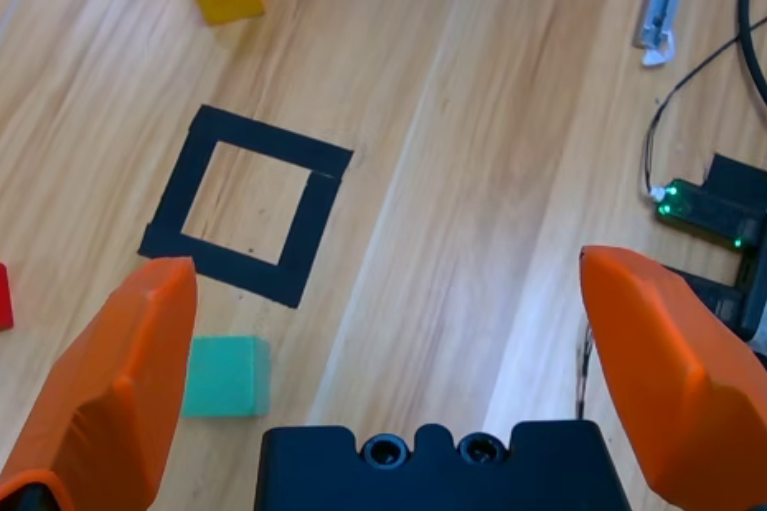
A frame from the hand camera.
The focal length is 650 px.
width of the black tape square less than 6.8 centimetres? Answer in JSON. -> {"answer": false}
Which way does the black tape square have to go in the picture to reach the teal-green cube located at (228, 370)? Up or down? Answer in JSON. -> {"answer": "down"}
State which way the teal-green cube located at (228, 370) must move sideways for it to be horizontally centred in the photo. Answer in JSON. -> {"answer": "right"}
